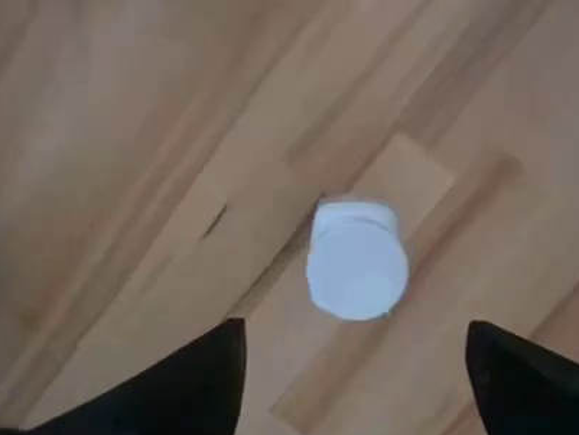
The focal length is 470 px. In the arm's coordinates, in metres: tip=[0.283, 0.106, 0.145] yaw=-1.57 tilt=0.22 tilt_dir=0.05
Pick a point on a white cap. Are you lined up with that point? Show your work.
White cap: at (355, 262)
Going straight down, the gripper lands at: (350, 288)
Error right in the image ~ 0.001 m
Error up in the image ~ 0.010 m
Image right, in the arm's axes = (cos(yaw), sin(yaw)) = (cos(-1.57), sin(-1.57)) = (0.001, -1.000)
Image up, in the arm's axes = (-sin(yaw), cos(yaw)) = (1.000, 0.001)
Move = error right * image right + error up * image up = 0.001 * (0.001, -1.000) + 0.010 * (1.000, 0.001) = (0.010, -0.001) m
Target = tip + move = (0.283, 0.106) + (0.010, -0.001) = (0.293, 0.105) m
Distance to move = sqrt(0.010**2 + (-0.001)**2) = 0.010 m
Lined up (within 0.02 m)? 0.010 < 0.02, so yes
